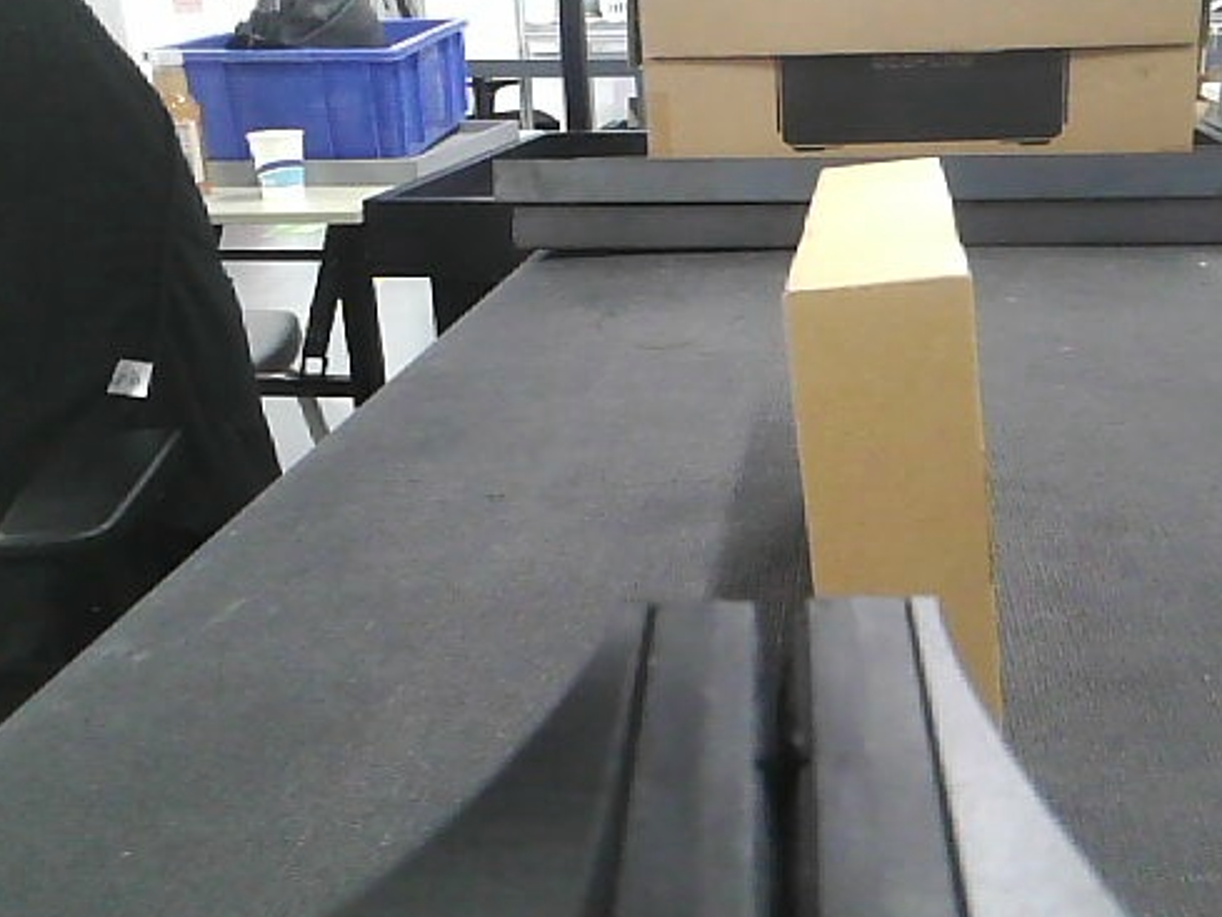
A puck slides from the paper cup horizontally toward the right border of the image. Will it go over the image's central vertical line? Yes.
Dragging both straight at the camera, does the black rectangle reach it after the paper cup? No.
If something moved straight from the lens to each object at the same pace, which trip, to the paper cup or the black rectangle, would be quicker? The black rectangle.
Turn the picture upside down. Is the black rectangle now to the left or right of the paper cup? Left.
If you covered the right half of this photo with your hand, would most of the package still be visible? No.
